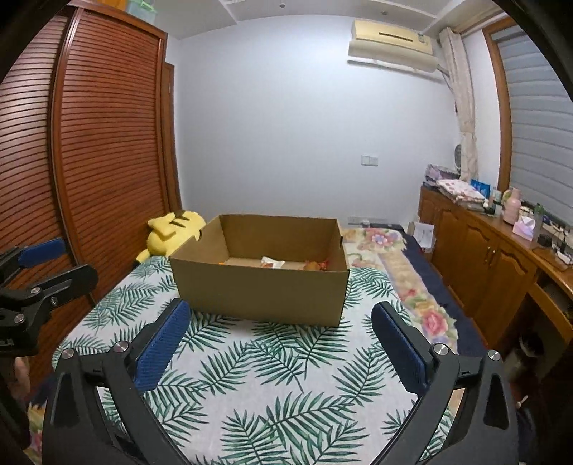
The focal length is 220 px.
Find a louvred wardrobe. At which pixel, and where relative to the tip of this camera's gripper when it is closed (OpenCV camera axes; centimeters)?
(107, 143), offset (-77.5, -45.7, 56.7)

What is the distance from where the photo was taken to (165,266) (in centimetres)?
56.2

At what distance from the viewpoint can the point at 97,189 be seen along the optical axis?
2.238ft

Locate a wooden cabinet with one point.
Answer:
(484, 258)

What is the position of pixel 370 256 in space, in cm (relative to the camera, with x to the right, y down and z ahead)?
(49.2, 10.7, 114.1)

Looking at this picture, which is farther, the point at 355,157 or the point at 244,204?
the point at 244,204

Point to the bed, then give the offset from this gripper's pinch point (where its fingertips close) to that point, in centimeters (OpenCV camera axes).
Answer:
(272, 376), offset (-1.3, 16.8, 14.9)

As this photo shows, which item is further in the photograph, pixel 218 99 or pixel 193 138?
pixel 193 138

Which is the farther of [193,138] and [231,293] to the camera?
[193,138]

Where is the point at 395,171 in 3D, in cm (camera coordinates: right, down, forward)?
(113.2, -65.4, 190.3)

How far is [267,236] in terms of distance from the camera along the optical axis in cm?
56.8

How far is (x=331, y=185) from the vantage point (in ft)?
6.759

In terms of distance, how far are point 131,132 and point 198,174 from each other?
1.339 m

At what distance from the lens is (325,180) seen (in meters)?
2.045

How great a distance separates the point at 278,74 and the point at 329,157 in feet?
3.152

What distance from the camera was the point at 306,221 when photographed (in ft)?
1.766

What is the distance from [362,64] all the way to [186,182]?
221.2 cm

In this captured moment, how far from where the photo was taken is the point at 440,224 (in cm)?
155.3

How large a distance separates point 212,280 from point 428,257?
1.987m

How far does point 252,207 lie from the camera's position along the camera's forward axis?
2254 mm
